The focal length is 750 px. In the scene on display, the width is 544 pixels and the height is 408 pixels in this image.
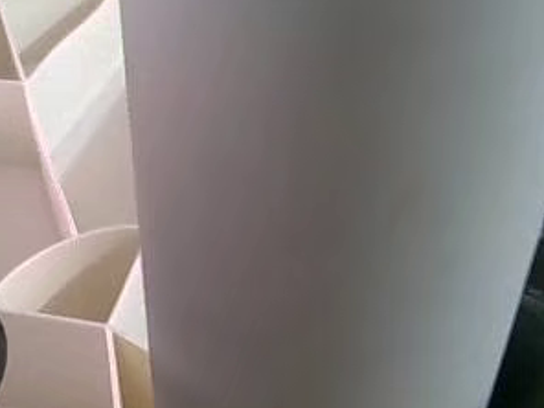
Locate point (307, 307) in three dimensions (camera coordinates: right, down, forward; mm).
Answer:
(3, 8, 60)

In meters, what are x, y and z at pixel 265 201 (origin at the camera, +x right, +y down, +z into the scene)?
(-0.001, 0.000, 0.058)

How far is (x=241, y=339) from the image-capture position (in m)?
0.064

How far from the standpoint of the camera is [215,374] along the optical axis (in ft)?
0.220

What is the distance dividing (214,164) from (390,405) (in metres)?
0.026

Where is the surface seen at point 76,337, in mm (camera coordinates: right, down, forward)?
(-33, 22, 121)

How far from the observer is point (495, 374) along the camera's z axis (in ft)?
0.247

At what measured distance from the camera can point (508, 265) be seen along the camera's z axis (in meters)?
0.065

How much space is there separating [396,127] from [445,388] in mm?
26

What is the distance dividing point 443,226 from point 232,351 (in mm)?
21

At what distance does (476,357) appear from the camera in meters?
0.068

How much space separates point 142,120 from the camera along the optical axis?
6.2 centimetres

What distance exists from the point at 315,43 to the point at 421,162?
1.2 cm

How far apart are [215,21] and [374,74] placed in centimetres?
1.2

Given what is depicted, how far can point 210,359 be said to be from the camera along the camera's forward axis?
0.067 metres

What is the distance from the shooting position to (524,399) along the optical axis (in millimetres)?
75

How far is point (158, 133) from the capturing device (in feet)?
0.198

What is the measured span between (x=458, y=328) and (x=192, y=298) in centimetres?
2.2
